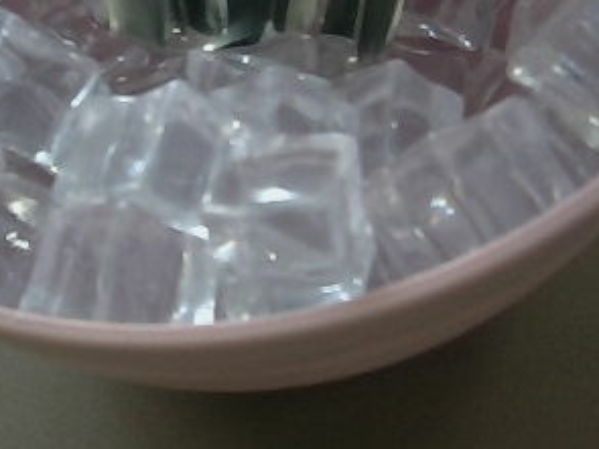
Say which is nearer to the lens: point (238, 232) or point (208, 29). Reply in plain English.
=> I'd say point (238, 232).
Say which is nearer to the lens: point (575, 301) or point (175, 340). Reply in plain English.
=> I'd say point (175, 340).
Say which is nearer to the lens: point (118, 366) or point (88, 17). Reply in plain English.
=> I'd say point (118, 366).
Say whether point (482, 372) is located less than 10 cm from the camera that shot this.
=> No.
